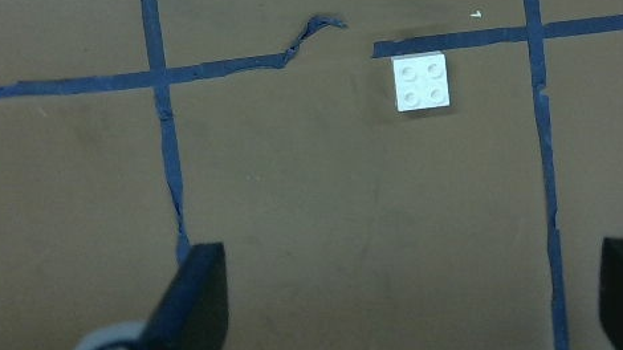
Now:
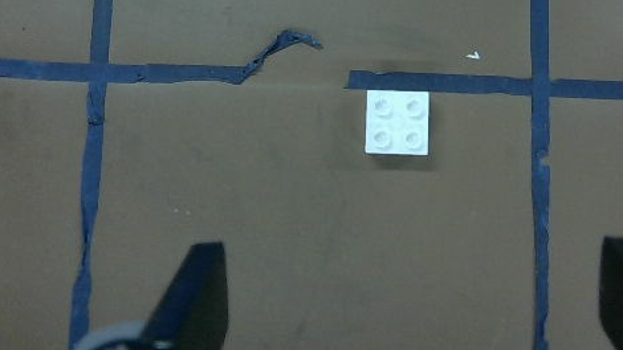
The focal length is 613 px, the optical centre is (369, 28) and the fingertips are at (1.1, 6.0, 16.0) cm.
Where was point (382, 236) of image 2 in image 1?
[419, 172]
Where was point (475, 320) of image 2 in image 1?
[501, 223]
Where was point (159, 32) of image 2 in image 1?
[205, 35]
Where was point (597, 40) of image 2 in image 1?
out of view
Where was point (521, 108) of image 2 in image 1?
[520, 52]
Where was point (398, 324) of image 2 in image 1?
[440, 235]
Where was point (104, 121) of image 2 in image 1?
[173, 116]
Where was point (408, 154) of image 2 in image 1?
[433, 107]
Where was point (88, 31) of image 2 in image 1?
[142, 43]
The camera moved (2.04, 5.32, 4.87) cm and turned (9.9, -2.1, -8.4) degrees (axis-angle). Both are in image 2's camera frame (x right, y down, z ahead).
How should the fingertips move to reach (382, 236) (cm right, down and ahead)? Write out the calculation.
Same point in image 1: (419, 172)
Lens distortion: small
With the camera's turn undone = (419, 172) rotated by (-9.9, 2.1, 8.4) degrees = (414, 298)
Shift in y = 298 - 236 = 62 px
Pixels from centre = 298 - 28 = 270 px
Depth = (focal length * move down - pixels from centre * move ahead) / shift = (613 * 5.32 - 270 * 4.87) / 62 = (3261.16 - 1314.9) / 62 = 1946.26 / 62 = 31.4 cm
Right of the camera = (x - centre x) * depth / focal length = (382 - 369) * 31.4 / 613 = 0.7 cm
Down from the camera = (y - centre y) * depth / focal length = (236 - 28) * 31.4 / 613 = 10.7 cm
Offset = (right, down, depth) - fingertips = (0.7, 10.7, 31.4) - (1.1, 6.0, 16.0) = (-0.4, 4.7, 15.4) cm
Would closing now pinch that exact spot? no
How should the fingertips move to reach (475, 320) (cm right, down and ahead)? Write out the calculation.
Same point in image 1: (501, 223)
Lens distortion: small
With the camera's turn undone = (501, 223) rotated by (-9.9, 2.1, 8.4) degrees = (495, 371)
Shift in y = 371 - 320 = 51 px
Pixels from centre = 371 - 28 = 343 px
Depth = (focal length * move down - pixels from centre * move ahead) / shift = (613 * 5.32 - 343 * 4.87) / 51 = (3261.16 - 1670.41) / 51 = 1590.75 / 51 = 31.2 cm
Right of the camera = (x - centre x) * depth / focal length = (475 - 369) * 31.2 / 613 = 5.4 cm
Down from the camera = (y - centre y) * depth / focal length = (320 - 28) * 31.2 / 613 = 14.9 cm
Offset = (right, down, depth) - fingertips = (5.4, 14.9, 31.2) - (1.1, 6.0, 16.0) = (4.3, 8.9, 15.2) cm
Would closing now pinch that exact spot? no
